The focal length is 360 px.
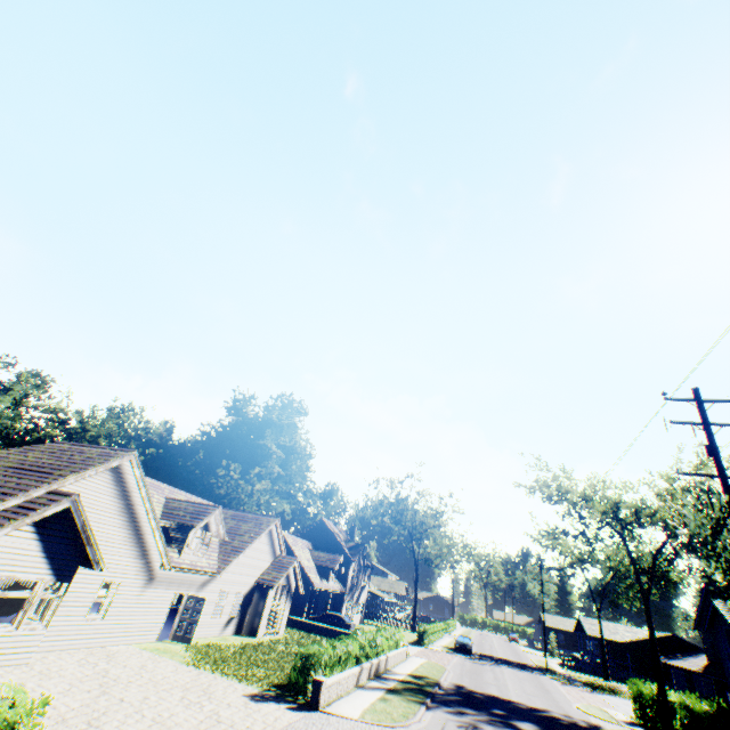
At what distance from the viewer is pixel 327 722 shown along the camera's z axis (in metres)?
13.2

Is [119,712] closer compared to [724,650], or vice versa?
[119,712]

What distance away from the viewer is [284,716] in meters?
13.0

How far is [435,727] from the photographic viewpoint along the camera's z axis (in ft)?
50.3

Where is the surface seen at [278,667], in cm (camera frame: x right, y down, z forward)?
(-446, 1570, 1892)

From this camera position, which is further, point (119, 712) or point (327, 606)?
point (327, 606)

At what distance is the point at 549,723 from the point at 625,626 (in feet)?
168

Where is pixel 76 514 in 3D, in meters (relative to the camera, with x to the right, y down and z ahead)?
(-10.79, 5.62, 13.68)

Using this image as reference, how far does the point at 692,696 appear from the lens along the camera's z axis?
24.3 metres

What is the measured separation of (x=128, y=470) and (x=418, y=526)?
157 ft

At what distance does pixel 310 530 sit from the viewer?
4981cm

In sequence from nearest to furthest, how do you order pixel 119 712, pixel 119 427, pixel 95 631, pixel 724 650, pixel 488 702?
1. pixel 119 712
2. pixel 95 631
3. pixel 488 702
4. pixel 724 650
5. pixel 119 427

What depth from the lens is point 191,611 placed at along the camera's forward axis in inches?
810

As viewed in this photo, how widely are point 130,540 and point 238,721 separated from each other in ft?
32.0

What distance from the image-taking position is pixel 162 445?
248 ft

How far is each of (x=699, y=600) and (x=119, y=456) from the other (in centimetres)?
4972

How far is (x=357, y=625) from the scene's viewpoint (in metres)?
46.7

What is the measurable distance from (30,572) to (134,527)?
5051mm

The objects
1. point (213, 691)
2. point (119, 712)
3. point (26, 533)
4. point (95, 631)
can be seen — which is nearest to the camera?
point (119, 712)

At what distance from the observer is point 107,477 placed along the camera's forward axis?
1648 centimetres

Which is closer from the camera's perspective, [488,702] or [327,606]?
[488,702]

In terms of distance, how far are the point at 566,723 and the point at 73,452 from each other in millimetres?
29853

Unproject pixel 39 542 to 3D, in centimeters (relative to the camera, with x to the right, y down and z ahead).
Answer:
(-1158, 631, 1298)
